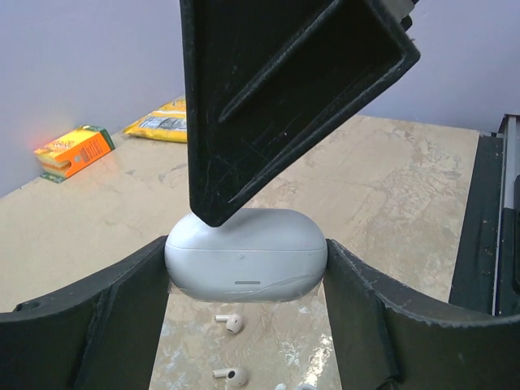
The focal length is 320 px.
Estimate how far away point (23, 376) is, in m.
0.057
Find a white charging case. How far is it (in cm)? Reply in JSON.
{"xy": [266, 256], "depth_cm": 12.2}
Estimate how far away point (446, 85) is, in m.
0.568
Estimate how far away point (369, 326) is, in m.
0.086
